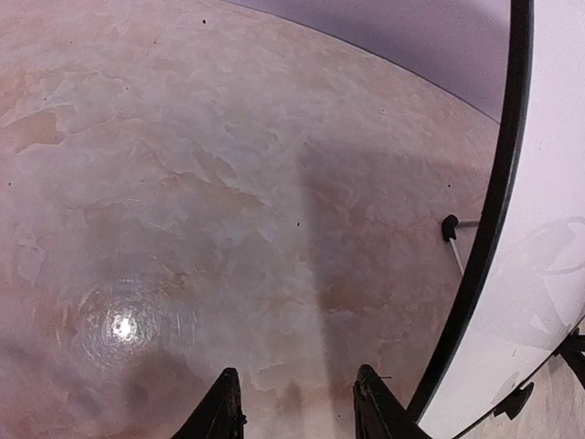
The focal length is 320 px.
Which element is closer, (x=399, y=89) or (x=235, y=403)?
(x=235, y=403)

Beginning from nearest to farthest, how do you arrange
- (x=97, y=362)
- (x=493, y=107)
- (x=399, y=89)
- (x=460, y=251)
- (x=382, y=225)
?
(x=97, y=362), (x=382, y=225), (x=460, y=251), (x=399, y=89), (x=493, y=107)

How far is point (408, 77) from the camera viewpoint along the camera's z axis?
0.345 meters

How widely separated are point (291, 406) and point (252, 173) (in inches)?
5.17

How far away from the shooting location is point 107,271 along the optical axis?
13.2cm

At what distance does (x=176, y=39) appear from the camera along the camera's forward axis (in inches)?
8.34

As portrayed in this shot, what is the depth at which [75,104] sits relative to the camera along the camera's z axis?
0.509 ft

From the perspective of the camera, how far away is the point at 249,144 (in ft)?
0.648

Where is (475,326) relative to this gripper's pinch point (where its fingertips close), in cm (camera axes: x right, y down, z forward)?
(5.7, -1.7, -0.7)

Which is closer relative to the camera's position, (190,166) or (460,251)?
(190,166)

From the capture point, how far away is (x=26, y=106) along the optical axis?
13.9 centimetres

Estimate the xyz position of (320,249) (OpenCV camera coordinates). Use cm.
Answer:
(1.6, 1.7, 18.8)

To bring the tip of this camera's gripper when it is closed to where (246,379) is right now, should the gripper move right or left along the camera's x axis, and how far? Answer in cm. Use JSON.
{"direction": "left", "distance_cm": 2.3}

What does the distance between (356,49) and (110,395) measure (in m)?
0.366

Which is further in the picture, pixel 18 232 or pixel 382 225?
pixel 382 225

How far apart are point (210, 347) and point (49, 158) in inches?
5.13

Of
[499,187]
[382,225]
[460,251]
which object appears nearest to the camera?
[499,187]

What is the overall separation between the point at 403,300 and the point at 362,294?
3.4 cm

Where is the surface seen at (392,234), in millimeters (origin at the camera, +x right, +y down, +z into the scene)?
(70, 10, 219)

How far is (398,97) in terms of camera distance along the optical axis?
0.310 meters

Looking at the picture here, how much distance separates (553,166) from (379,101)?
228 millimetres

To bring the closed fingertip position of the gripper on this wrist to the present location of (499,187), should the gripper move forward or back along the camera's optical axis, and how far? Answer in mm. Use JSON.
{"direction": "back", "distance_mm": 23}

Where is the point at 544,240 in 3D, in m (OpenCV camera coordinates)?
(0.093, 0.007, 0.095)

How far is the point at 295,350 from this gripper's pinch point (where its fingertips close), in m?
0.063

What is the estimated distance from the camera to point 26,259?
0.375 ft

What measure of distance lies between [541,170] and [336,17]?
331 mm

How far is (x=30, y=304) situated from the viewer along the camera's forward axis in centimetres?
10.8
